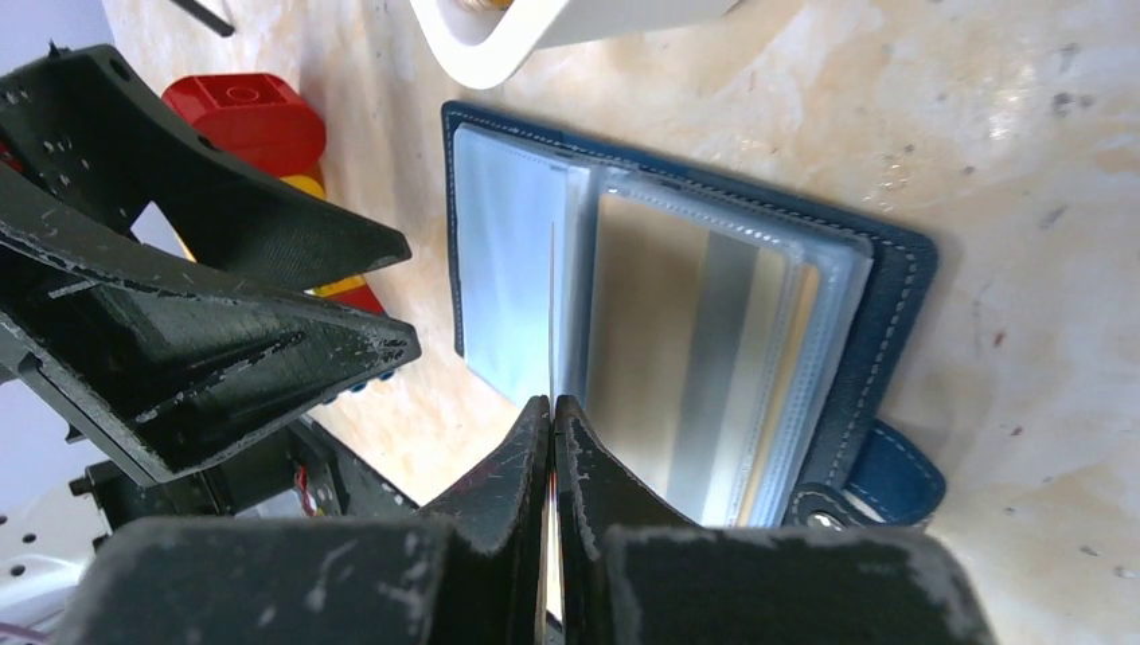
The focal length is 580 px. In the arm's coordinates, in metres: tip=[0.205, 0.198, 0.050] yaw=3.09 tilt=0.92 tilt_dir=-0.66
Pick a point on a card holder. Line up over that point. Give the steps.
Card holder: pixel (749, 429)
Going straight down, the gripper lands at: (627, 372)
Error right in the image ≈ 0.039 m
Error up in the image ≈ 0.000 m
Image right, in the arm's axes = (cos(yaw), sin(yaw)) = (cos(3.09), sin(3.09)) = (-0.999, 0.052)
Image up, in the arm's axes = (-sin(yaw), cos(yaw)) = (-0.052, -0.999)
Move = error right × image right + error up × image up = 0.039 × (-0.999, 0.052) + 0.000 × (-0.052, -0.999) = (-0.039, 0.002) m
New position = tip + move = (0.205, 0.198) + (-0.039, 0.002) = (0.166, 0.200) m
Length of the move = √((-0.039)² + 0.002²) = 0.039 m
Lined up before moving (within 0.02 m)? 0.039 ≥ 0.02, so no
